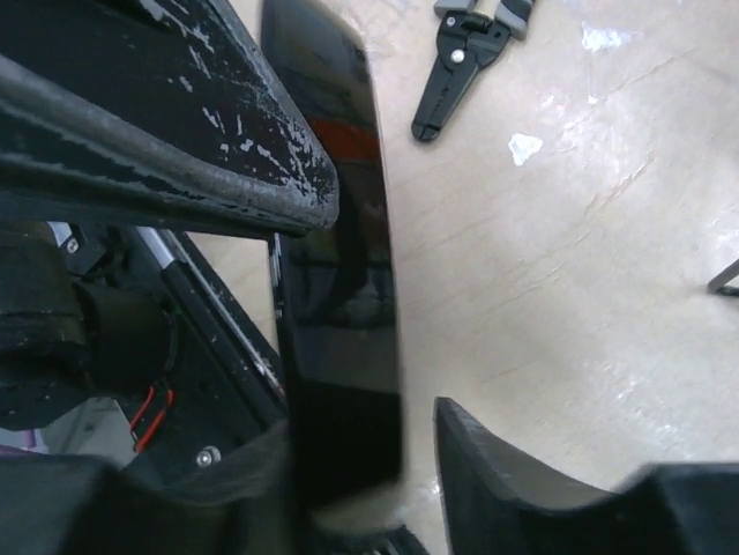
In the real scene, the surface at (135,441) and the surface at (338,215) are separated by 28 centimetres, point to point.
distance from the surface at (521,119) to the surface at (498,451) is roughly 22 centimetres
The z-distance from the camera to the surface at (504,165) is 27 centimetres.
